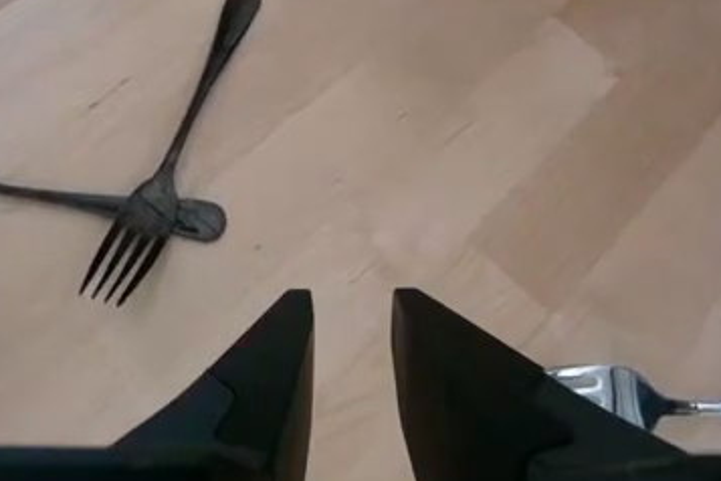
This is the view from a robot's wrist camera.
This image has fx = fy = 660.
Compared with the black fork at <142, 231>, which side edge of the frame is the silver fork at <612, 387> closer to, left or right?
=> Right
Would denying that the black fork at <142, 231> is to the right of the silver fork at <612, 387> be a mistake?
=> No
